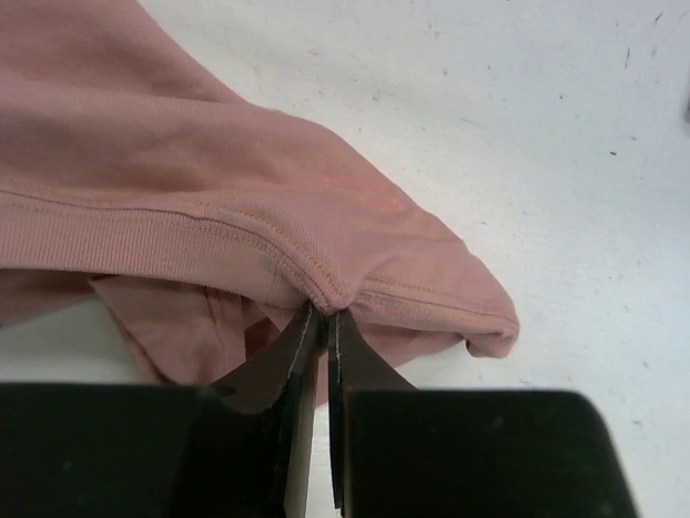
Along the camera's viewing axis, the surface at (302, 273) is 13.8cm out.
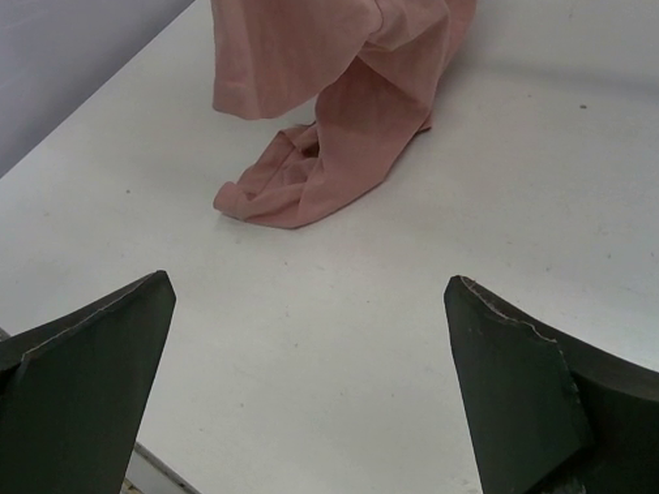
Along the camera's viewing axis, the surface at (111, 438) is 11.1cm out.
